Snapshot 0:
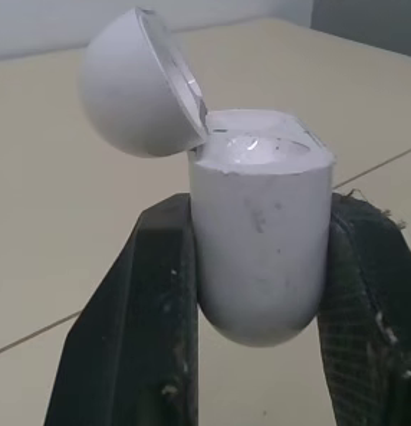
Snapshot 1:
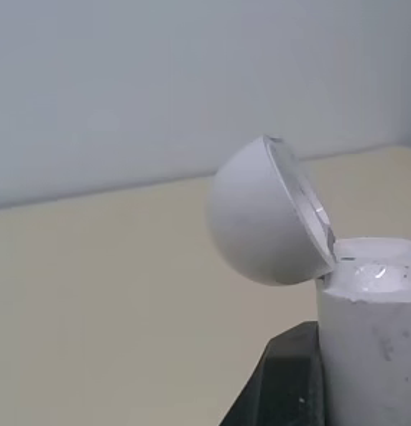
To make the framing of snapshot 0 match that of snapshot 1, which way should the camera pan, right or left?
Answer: Left
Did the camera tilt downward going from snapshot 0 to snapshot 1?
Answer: No
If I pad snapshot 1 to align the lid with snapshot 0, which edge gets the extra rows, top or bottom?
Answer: Bottom
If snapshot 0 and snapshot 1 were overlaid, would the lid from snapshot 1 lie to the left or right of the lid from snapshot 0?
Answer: Right
